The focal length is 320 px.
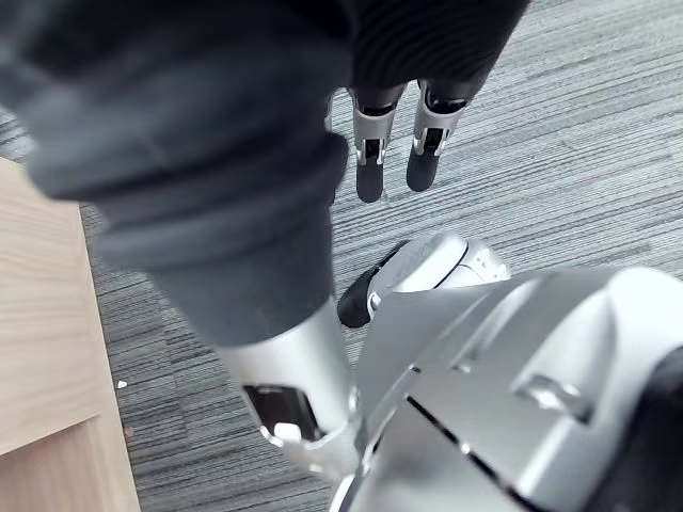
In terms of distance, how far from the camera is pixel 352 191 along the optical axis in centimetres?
58.4

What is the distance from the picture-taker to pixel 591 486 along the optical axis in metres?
0.062

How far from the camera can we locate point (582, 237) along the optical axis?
538 millimetres

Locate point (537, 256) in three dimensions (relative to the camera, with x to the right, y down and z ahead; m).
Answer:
(0.344, -0.019, 0.543)

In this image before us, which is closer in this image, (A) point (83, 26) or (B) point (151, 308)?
(A) point (83, 26)

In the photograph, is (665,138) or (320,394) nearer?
(320,394)

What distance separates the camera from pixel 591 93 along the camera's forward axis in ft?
1.813

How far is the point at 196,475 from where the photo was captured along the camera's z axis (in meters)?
0.569

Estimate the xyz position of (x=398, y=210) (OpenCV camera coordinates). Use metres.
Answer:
(0.118, -0.101, 0.573)

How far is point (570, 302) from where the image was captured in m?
0.081

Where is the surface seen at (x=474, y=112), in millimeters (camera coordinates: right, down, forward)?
(251, -274, 570)

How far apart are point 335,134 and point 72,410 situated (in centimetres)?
66.0

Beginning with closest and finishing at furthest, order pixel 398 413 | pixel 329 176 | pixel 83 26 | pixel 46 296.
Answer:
pixel 83 26 → pixel 329 176 → pixel 398 413 → pixel 46 296

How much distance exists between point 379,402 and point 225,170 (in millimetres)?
108

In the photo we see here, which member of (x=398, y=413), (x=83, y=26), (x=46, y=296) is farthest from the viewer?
(x=46, y=296)

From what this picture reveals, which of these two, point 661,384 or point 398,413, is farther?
point 398,413

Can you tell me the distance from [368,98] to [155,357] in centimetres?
62.2

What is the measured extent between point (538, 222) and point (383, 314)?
0.460m

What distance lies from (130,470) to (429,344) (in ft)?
2.278

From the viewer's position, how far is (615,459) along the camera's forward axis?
0.064 metres

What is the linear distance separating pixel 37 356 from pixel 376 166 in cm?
57.8

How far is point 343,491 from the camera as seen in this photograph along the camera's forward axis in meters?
0.098

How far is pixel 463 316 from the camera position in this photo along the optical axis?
11.4 cm
